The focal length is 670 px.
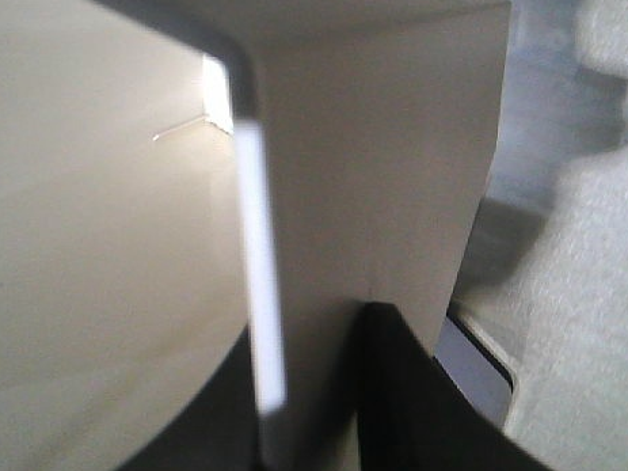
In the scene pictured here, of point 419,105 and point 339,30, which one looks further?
point 419,105

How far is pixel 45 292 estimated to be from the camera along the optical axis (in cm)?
35.7

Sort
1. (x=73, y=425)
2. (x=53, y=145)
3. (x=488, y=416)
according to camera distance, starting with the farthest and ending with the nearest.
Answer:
(x=488, y=416), (x=53, y=145), (x=73, y=425)

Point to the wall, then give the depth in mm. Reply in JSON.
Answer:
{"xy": [349, 125], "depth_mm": 96}

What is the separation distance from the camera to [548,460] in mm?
1286

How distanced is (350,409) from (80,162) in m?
0.46

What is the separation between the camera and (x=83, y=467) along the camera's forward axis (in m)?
0.27

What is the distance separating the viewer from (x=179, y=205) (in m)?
0.53

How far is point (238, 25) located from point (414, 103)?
0.259 ft

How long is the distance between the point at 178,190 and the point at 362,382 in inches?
18.97

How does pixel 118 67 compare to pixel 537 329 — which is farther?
pixel 537 329

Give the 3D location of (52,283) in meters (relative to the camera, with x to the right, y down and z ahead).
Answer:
(-0.141, 0.025, 0.369)

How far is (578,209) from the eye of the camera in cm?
68.4

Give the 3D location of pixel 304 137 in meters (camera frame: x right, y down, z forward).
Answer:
(-0.001, -0.012, 0.083)

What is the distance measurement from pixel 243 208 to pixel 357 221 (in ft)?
0.12

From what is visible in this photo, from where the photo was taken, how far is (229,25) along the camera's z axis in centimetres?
7.4

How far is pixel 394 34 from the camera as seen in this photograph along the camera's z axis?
4.15 inches

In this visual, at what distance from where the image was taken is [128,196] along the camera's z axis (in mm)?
572
